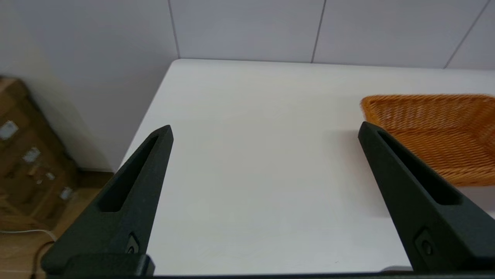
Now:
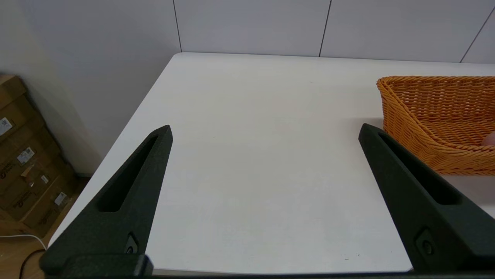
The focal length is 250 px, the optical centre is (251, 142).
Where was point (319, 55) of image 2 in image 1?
[312, 60]
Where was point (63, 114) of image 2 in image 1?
[65, 114]
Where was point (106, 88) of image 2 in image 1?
[107, 91]
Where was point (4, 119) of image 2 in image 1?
[9, 122]
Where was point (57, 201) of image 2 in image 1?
[63, 196]
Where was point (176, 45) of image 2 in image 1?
[174, 51]
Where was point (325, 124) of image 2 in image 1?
[314, 136]
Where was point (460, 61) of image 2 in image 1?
[445, 66]
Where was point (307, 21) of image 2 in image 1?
[300, 30]
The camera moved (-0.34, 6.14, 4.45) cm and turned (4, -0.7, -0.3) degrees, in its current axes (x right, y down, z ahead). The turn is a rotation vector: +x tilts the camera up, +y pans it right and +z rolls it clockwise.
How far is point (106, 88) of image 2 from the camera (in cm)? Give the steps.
In image 1: (107, 91)
Lens distortion: small
With the camera's turn undone = (107, 91) rotated by (-4, 0.7, 0.3) degrees = (113, 109)
Disparity in y = 109 - 88 = 21 px
Pixels from centre = 109 - 142 = -33 px
Depth = (focal length * move down - pixels from centre * move ahead) / disparity = (250 * 6.14 - (-33) * 4.45) / 21 = (1535 - (-146.85)) / 21 = 1681.85 / 21 = 80.1 cm
